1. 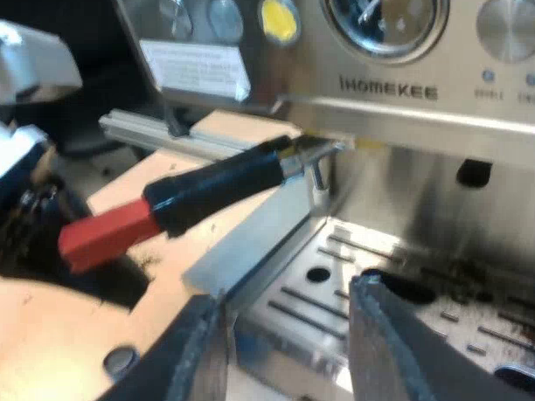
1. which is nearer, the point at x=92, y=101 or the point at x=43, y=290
the point at x=43, y=290
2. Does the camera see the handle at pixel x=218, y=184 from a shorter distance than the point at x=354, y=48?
no
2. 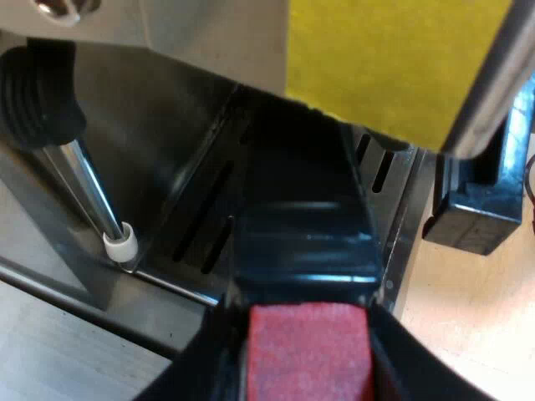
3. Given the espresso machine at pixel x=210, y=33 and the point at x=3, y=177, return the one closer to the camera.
the espresso machine at pixel x=210, y=33
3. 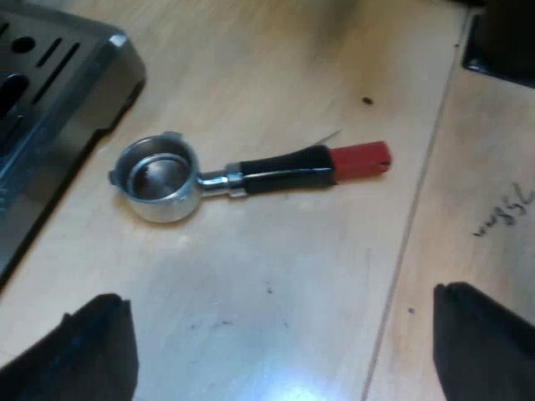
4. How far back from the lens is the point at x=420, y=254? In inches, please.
14.9 in
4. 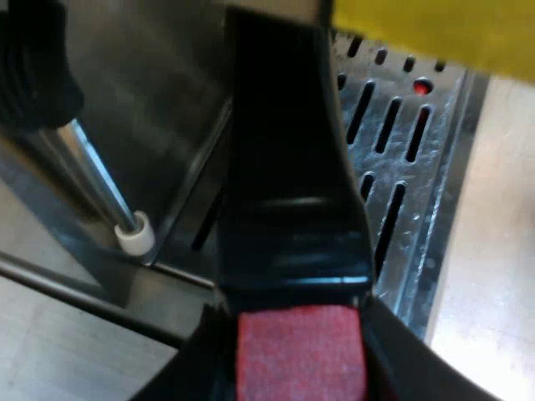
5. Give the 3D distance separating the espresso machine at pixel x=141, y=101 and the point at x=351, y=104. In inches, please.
4.8 in
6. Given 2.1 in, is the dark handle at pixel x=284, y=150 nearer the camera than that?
no
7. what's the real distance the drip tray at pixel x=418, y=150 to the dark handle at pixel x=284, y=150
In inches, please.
7.1 in
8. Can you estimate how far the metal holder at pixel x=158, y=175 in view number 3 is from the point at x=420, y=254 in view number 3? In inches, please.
8.2 in
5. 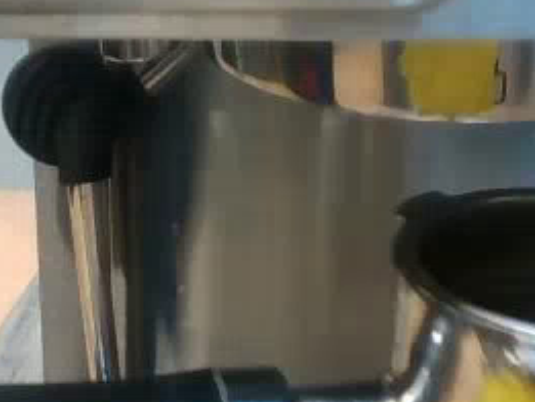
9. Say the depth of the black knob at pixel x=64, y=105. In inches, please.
10.9 in
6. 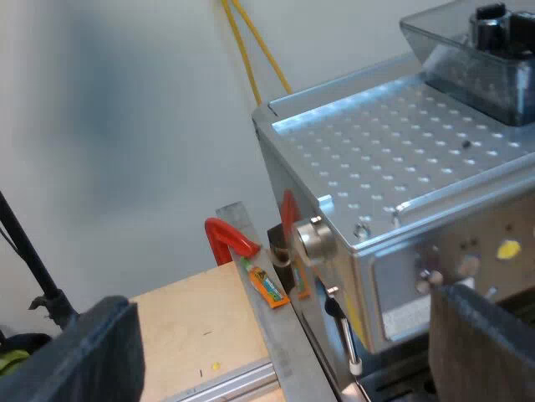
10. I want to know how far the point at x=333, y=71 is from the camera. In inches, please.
50.3 in
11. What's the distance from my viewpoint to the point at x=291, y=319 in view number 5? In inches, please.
12.0 in
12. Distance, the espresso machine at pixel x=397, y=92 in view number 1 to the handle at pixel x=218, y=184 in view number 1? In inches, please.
5.1 in
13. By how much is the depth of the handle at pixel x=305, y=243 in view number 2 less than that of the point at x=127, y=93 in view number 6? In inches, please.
44.7 in
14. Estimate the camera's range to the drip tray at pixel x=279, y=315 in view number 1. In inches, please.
14.9 in
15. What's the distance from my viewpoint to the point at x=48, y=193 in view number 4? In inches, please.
6.1 in
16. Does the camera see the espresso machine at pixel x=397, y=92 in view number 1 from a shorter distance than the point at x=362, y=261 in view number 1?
yes
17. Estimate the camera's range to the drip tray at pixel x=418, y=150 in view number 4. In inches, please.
10.1 in
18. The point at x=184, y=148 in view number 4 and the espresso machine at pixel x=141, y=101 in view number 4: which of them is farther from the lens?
the point at x=184, y=148 in view number 4
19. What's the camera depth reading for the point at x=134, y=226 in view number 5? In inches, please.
11.7 in
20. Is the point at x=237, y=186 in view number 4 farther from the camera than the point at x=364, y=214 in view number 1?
no
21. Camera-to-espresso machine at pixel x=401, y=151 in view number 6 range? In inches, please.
15.7 in
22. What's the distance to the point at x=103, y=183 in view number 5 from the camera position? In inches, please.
11.3 in
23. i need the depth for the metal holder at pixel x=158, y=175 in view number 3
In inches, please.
15.5 in
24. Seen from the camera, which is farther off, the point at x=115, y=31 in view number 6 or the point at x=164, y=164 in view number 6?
the point at x=164, y=164 in view number 6
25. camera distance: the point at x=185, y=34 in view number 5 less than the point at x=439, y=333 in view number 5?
yes
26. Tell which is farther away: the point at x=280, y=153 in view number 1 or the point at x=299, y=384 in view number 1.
the point at x=299, y=384 in view number 1
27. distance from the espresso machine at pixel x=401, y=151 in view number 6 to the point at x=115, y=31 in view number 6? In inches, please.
37.0 in
